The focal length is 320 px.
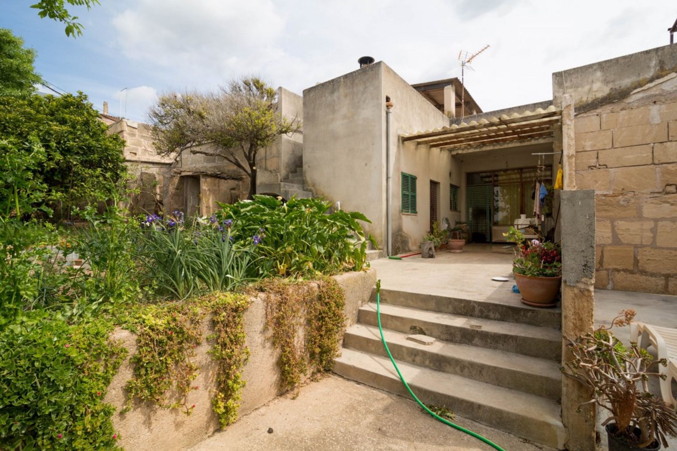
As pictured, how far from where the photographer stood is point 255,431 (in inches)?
90.7

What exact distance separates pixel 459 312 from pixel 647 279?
3434 millimetres

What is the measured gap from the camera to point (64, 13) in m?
2.50

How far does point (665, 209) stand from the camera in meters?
4.50

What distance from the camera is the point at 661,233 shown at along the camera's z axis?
14.8 feet

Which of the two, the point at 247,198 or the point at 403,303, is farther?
the point at 247,198

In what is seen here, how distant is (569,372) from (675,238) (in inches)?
158

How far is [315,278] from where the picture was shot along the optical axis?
10.7 feet

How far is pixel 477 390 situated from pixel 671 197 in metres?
4.42

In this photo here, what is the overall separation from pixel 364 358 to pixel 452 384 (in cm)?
88

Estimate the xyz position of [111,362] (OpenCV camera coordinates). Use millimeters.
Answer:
(-1249, 753, 1738)

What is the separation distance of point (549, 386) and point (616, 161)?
4.18 metres

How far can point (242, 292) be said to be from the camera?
2.62 meters

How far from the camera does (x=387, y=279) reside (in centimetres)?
469

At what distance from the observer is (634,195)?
15.4 ft

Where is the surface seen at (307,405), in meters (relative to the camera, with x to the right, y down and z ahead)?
(-0.26, 1.49, 2.62)

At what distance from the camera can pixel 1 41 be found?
463 inches

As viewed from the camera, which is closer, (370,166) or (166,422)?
(166,422)

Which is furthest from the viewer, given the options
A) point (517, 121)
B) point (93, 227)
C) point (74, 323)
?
point (517, 121)

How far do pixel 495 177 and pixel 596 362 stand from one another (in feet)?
36.8

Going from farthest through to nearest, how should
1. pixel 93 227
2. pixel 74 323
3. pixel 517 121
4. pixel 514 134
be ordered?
pixel 514 134 → pixel 517 121 → pixel 93 227 → pixel 74 323

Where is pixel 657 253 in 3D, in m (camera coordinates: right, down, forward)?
(4.59, 0.41, 4.55)

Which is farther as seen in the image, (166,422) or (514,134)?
(514,134)
